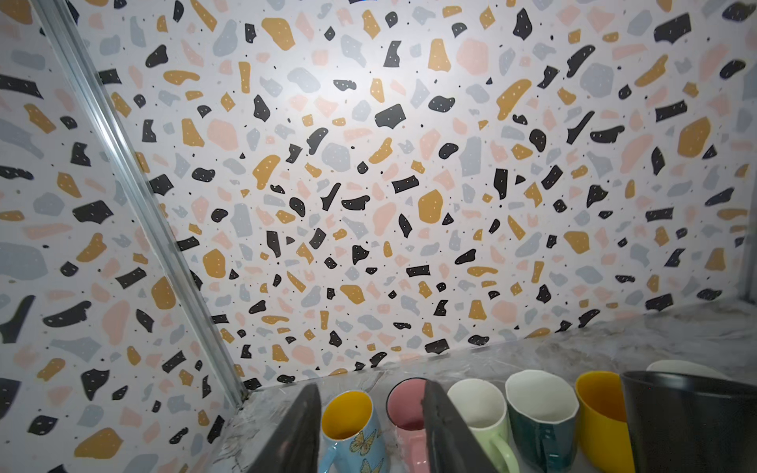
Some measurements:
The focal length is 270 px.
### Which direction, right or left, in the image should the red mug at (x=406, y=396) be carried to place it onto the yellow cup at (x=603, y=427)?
Right.

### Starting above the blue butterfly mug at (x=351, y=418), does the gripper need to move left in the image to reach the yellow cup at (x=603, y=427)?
No.

